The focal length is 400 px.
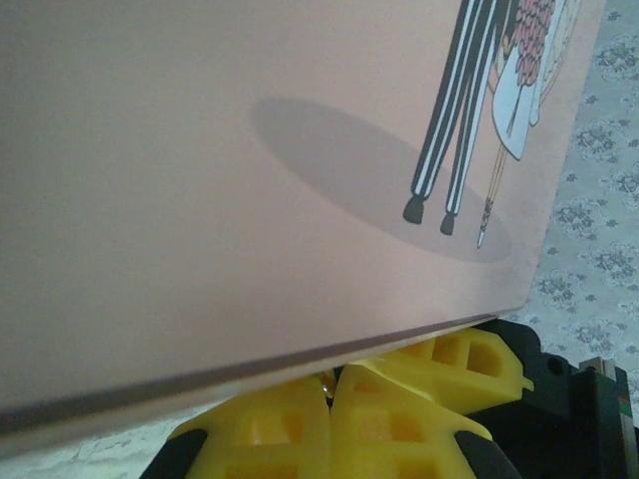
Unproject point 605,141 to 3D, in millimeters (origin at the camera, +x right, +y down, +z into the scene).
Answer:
(421, -145, 569)

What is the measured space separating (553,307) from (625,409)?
574mm

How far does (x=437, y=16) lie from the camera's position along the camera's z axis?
0.066m

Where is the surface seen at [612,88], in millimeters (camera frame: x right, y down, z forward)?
(426, -219, 561)

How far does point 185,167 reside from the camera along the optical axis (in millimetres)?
40

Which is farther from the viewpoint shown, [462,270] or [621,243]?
[621,243]

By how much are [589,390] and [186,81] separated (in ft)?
0.455

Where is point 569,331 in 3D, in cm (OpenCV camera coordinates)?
(39.1, 14.5, 60.7)

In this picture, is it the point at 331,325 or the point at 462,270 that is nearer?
the point at 331,325

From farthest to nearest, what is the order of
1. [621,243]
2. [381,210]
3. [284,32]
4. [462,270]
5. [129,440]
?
[621,243] > [129,440] > [462,270] > [381,210] > [284,32]

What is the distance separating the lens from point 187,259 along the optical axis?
4.3 centimetres

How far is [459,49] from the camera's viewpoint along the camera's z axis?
73 millimetres

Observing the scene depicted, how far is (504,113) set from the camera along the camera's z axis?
99 millimetres

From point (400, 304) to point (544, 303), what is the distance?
25.60 inches

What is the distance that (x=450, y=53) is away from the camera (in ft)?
0.234

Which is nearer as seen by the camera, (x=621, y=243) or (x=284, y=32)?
(x=284, y=32)

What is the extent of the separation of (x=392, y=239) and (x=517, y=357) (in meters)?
0.080

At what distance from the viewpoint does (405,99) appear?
0.065m

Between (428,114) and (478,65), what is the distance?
2.1 centimetres

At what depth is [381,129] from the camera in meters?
0.063

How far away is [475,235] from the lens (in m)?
0.103

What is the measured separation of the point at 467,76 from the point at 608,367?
0.115 m

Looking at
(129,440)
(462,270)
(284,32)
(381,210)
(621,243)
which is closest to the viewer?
(284,32)
